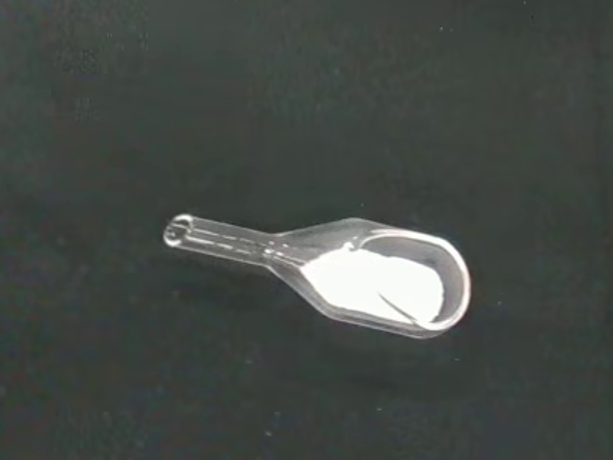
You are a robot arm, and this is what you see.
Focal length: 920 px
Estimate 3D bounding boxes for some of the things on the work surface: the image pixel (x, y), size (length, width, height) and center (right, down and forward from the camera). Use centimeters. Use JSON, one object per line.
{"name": "clear glass scoop", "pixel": [363, 272], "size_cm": [10.6, 3.3, 2.2], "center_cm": [0.6, 1.0, 33.0]}

